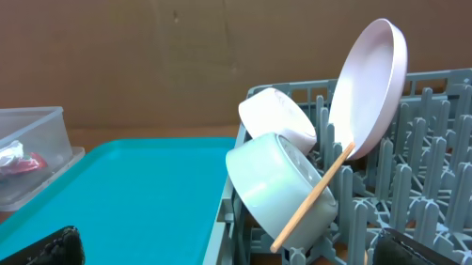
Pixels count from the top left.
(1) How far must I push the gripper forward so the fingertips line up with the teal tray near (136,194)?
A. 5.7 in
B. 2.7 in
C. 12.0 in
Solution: C.
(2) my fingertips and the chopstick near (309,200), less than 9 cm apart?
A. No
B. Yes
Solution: A.
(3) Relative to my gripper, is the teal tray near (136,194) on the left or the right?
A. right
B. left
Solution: B.
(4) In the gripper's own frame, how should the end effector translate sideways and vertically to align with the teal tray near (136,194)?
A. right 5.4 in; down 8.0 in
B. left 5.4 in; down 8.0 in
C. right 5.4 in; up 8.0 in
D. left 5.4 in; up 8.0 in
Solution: B.
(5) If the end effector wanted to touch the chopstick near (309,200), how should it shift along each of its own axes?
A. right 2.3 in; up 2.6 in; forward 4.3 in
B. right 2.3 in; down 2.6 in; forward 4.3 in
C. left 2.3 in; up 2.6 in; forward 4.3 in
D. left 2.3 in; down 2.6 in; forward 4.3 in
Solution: B.
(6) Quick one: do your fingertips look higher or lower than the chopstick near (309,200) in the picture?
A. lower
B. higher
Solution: A.
